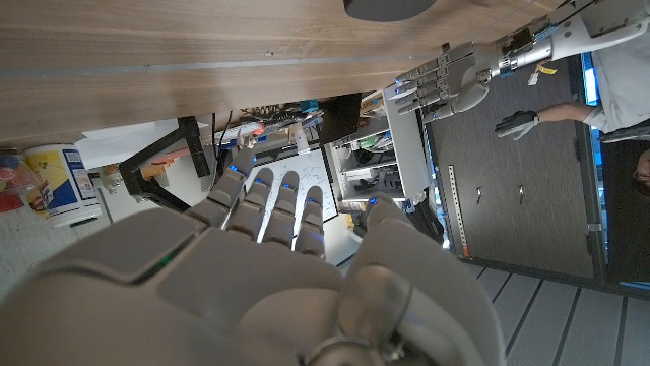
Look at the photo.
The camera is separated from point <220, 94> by 51 centimetres.
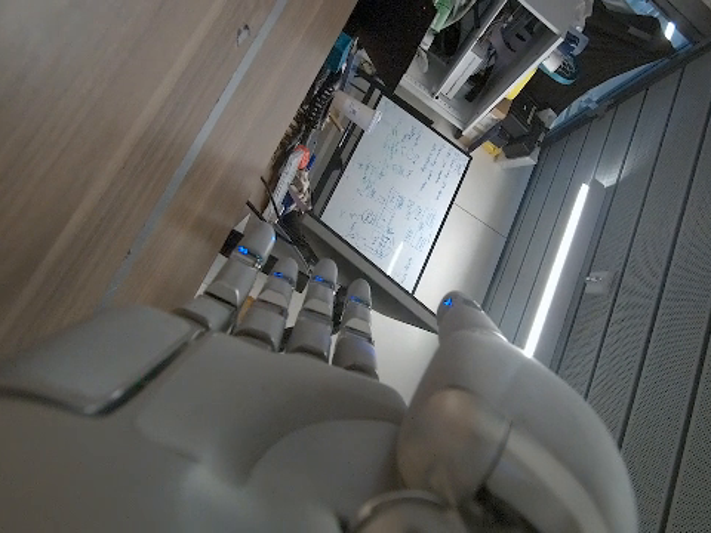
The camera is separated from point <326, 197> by 206 centimetres.
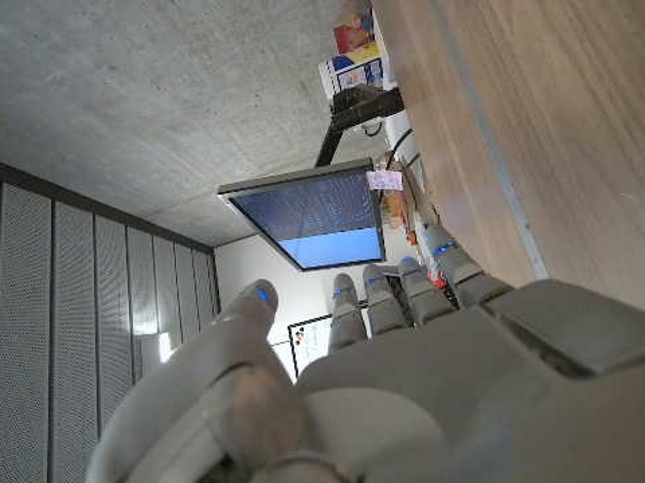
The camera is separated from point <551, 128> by 17 centimetres.
